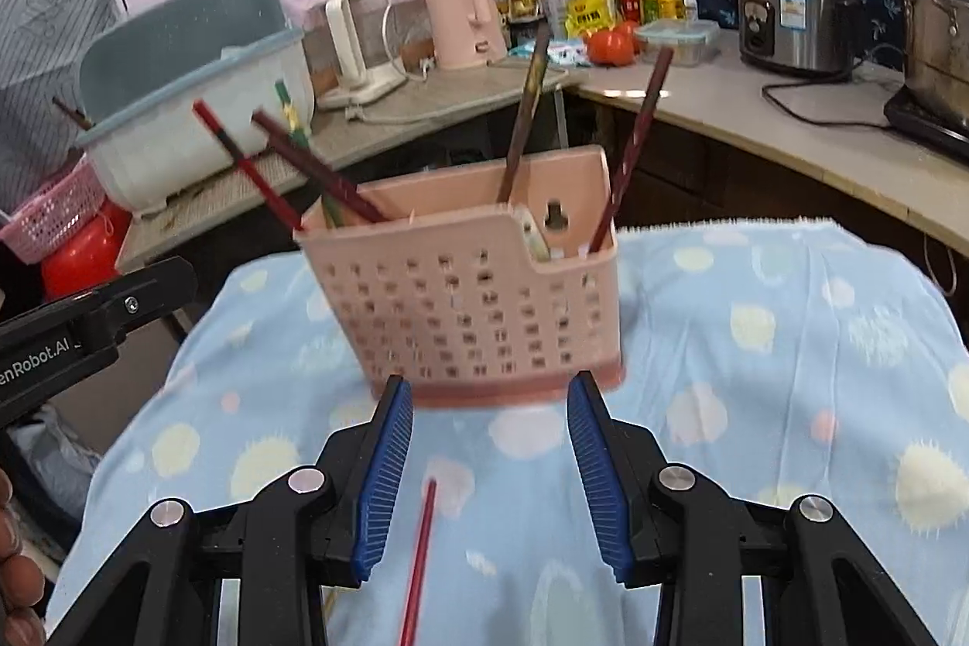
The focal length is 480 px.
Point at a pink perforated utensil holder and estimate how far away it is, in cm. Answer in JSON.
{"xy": [440, 297], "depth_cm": 27.7}
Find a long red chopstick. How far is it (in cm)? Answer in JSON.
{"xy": [642, 121], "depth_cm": 26.1}
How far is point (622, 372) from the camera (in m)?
0.32
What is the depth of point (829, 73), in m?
0.66
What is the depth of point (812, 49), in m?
0.65
